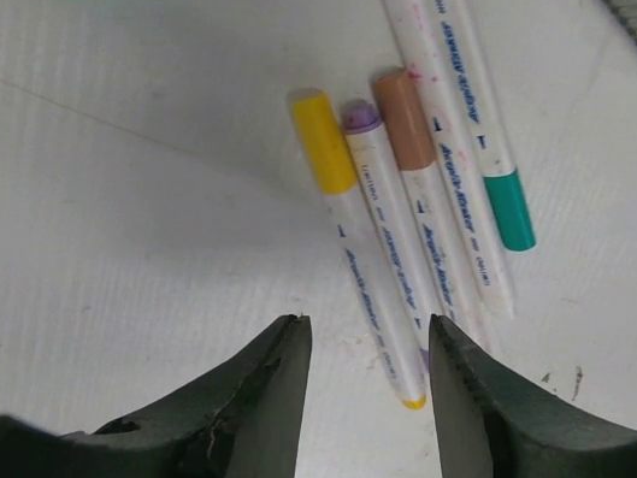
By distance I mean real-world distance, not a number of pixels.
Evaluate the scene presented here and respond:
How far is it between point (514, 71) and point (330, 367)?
126 millimetres

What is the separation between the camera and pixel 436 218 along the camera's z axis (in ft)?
0.590

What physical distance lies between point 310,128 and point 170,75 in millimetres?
44

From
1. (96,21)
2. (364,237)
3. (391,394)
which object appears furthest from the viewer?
(391,394)

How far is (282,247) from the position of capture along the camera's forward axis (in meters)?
0.184

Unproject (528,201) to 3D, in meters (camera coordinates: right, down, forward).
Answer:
(0.078, -0.014, 0.189)

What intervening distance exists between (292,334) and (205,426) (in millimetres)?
52

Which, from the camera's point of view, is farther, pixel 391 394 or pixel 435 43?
pixel 391 394

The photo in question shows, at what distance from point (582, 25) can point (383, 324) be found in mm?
125

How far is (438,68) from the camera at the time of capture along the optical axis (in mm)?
165

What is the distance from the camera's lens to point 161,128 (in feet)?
0.554

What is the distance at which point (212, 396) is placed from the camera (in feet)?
0.288

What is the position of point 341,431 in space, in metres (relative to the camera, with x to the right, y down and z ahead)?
(0.009, 0.078, 0.210)

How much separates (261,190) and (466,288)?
0.082 m

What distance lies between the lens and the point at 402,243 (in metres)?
0.184

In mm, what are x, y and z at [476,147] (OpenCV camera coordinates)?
(54, -31, 176)

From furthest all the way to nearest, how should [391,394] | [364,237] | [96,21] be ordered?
[391,394]
[364,237]
[96,21]

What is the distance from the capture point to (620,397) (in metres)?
0.222

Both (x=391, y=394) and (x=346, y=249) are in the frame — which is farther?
(x=391, y=394)

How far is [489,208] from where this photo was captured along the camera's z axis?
181mm

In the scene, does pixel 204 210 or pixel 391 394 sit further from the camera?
pixel 391 394

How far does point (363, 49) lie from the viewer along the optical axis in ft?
0.552

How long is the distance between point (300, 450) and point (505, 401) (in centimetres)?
14.8
